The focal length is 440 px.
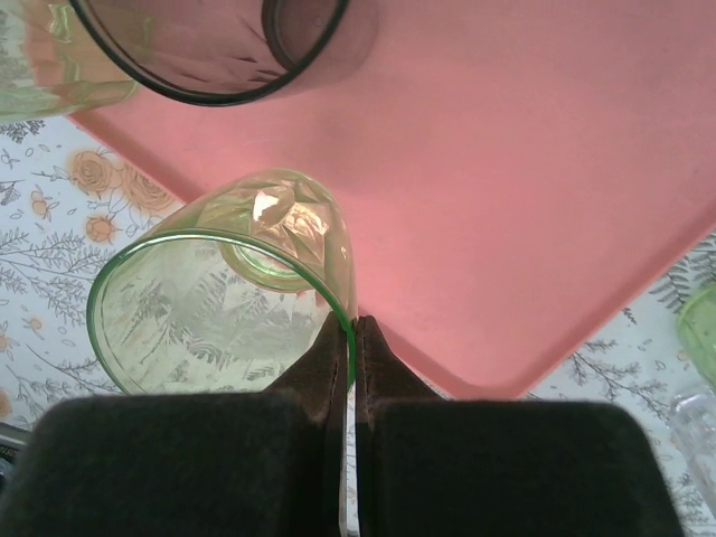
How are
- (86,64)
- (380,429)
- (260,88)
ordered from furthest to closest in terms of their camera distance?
(86,64)
(260,88)
(380,429)

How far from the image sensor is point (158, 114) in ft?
0.873

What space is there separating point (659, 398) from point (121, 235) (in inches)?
14.96

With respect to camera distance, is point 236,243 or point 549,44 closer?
point 236,243

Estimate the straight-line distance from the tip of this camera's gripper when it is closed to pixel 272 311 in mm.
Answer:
60

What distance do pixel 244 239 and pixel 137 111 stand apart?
200mm

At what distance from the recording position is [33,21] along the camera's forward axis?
240mm

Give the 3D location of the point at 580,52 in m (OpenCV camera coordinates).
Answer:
(0.113, -0.111, 0.225)

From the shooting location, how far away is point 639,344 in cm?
27.7

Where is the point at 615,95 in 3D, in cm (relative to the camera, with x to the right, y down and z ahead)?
(13.4, -9.0, 22.9)

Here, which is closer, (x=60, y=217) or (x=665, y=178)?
(x=665, y=178)

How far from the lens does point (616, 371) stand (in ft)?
0.938

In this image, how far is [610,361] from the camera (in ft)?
0.931

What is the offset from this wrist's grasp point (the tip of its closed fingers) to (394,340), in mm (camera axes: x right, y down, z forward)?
(25, 31, 148)

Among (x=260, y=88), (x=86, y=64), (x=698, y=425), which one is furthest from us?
(x=698, y=425)

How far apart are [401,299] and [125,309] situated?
0.581 feet

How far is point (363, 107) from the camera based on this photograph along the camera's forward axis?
24.9 centimetres

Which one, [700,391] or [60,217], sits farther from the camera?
[60,217]

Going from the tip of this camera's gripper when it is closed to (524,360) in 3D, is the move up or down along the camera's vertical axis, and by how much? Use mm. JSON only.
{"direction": "down", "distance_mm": 43}

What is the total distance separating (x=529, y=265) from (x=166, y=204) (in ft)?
0.775

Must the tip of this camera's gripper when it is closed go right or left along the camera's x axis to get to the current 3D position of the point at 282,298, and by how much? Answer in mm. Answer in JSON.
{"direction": "left", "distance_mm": 33}

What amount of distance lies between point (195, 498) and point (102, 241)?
326mm

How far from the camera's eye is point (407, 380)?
89 mm

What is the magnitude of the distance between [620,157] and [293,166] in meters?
0.184

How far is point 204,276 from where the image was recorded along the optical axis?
178 millimetres

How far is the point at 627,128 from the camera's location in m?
0.233

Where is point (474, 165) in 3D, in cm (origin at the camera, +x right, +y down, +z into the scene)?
(6.6, -5.8, 25.1)
